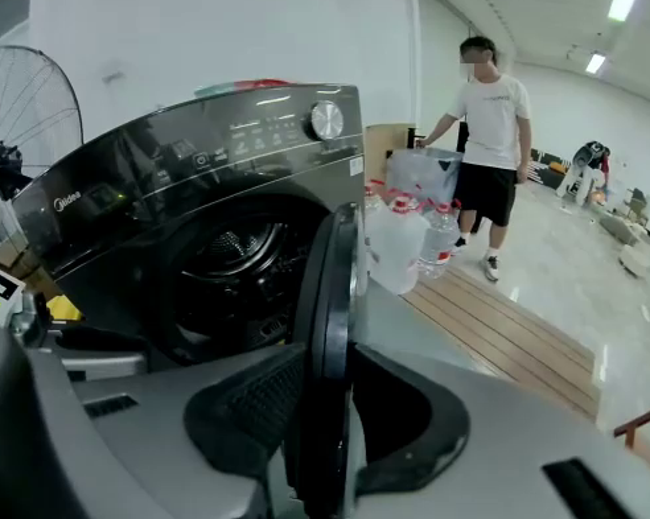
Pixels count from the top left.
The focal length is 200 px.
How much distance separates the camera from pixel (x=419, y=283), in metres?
About 1.163 m.
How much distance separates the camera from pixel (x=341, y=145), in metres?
About 0.329 m.
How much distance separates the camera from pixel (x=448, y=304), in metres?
About 1.020 m.
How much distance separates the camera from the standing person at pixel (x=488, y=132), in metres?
About 0.901 m.
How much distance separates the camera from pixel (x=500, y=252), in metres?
About 1.462 m.
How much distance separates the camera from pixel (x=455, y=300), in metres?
About 1.047 m.
